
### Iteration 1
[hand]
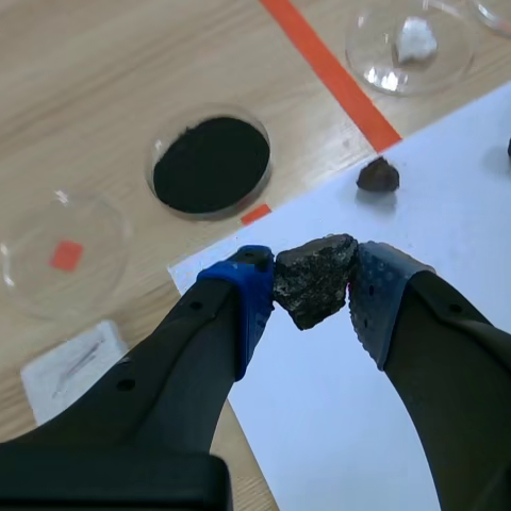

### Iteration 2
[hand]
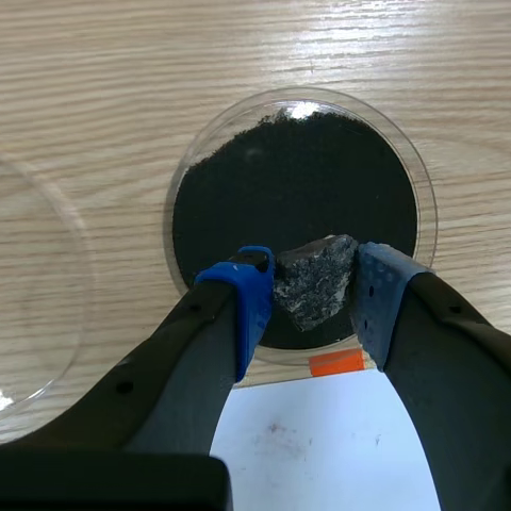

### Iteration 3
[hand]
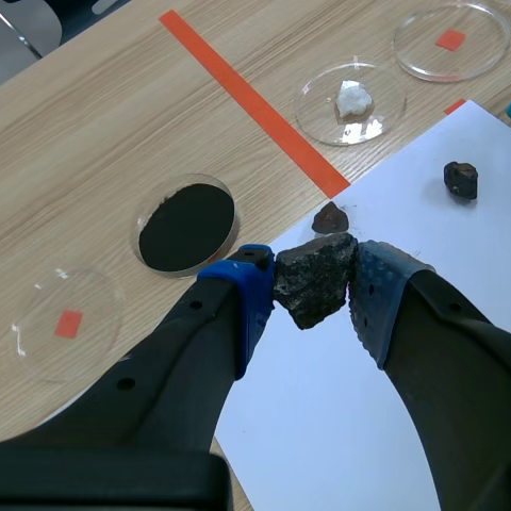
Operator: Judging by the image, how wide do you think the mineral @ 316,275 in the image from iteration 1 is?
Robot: Just about 23mm.
